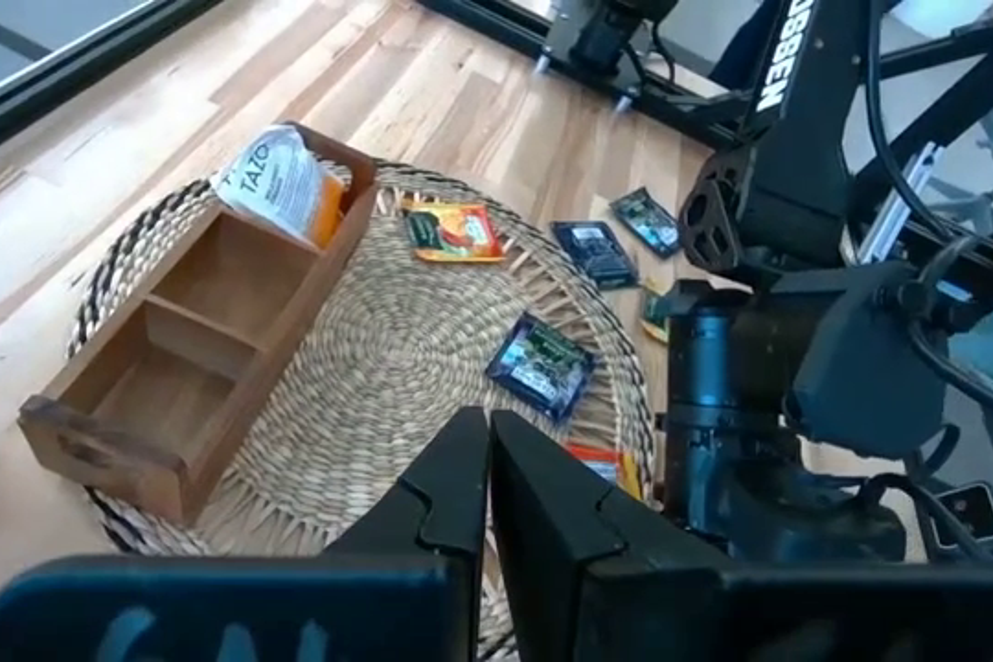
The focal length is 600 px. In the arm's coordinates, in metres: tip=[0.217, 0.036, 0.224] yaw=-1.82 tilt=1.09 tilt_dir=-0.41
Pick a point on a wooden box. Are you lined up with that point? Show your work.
Wooden box: at (201, 350)
Where the gripper would land if it went straight down: below the picture
Error right in the picture: about -0.091 m
Error up in the picture: about 0.147 m
Picture right, in the arm's axes = (cos(yaw), sin(yaw)) = (cos(-1.82), sin(-1.82)) = (-0.247, -0.969)
Picture up, in the arm's axes = (-sin(yaw), cos(yaw)) = (0.969, -0.247)
Move = error right * picture right + error up * picture up = -0.091 * (-0.247, -0.969) + 0.147 * (0.969, -0.247) = (0.165, 0.052) m
New position = tip + move = (0.217, 0.036) + (0.165, 0.052) = (0.382, 0.088) m
Distance to move = sqrt(0.165^2 + 0.052^2) = 0.173 m
Lined up (within 0.02 m)? 0.173 >= 0.02, so no
